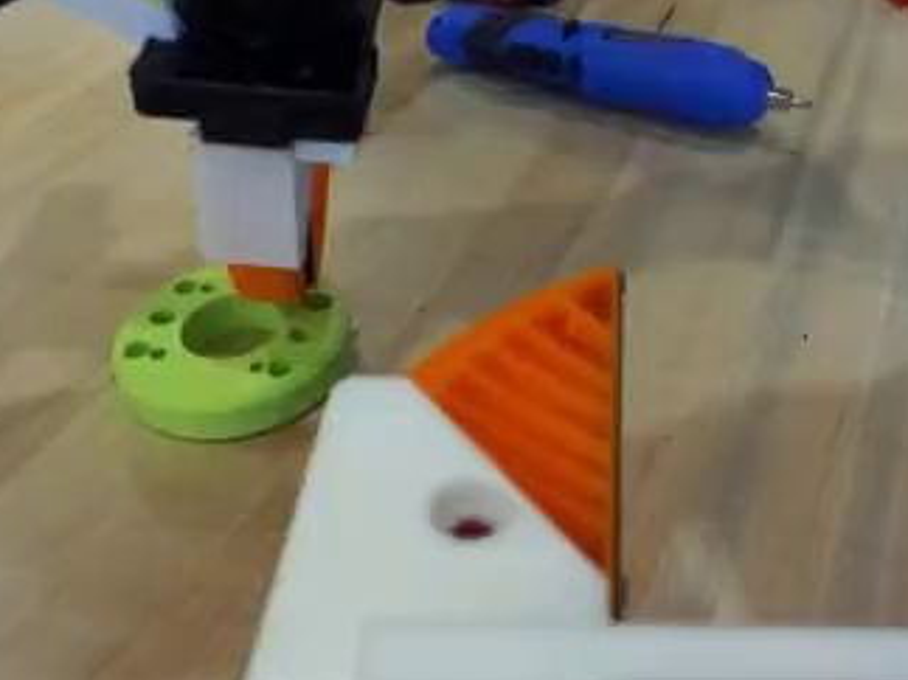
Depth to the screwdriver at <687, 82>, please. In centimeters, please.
54.3
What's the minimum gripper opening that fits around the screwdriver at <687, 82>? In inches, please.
1.7
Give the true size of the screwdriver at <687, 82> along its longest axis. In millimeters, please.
226
